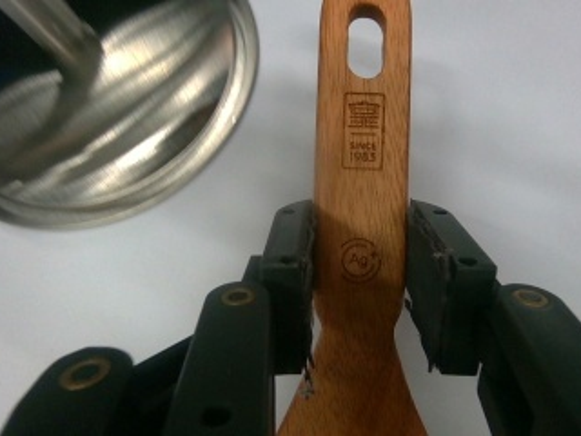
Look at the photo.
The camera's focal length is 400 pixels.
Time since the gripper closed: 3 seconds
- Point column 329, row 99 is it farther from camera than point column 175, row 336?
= no
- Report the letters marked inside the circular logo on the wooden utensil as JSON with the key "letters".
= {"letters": "Ag"}
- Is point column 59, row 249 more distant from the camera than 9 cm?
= yes
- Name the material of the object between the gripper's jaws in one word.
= Wood
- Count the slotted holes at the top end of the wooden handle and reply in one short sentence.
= There is one hole in the handle.
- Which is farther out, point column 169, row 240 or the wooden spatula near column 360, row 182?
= point column 169, row 240
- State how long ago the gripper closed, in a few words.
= 3 seconds ago
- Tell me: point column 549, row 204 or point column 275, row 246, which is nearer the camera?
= point column 275, row 246
